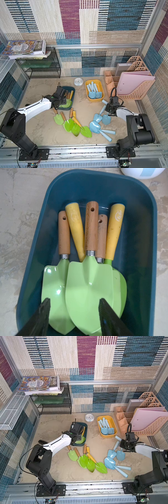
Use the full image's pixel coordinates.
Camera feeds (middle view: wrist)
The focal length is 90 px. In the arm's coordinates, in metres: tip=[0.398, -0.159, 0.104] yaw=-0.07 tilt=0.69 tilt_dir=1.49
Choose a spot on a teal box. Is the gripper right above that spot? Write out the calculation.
Teal box: at (149, 240)
Where the gripper would land: (76, 292)
Offset right in the image ≈ 0.101 m
Offset up in the image ≈ 0.068 m
Image right, in the arm's axes = (cos(yaw), sin(yaw)) = (cos(-0.07), sin(-0.07)) = (0.998, -0.070)
Image up, in the arm's axes = (-sin(yaw), cos(yaw)) = (0.070, 0.998)
Move = offset right * image right + offset up * image up = 0.101 * (0.998, -0.070) + 0.068 * (0.070, 0.998) = (0.106, 0.061) m
Target = tip + move = (0.398, -0.159) + (0.106, 0.061) = (0.504, -0.098) m
Length of the move = sqrt(0.106^2 + 0.061^2) = 0.122 m
Lined up (within 0.02 m)? 0.122 >= 0.02, so no
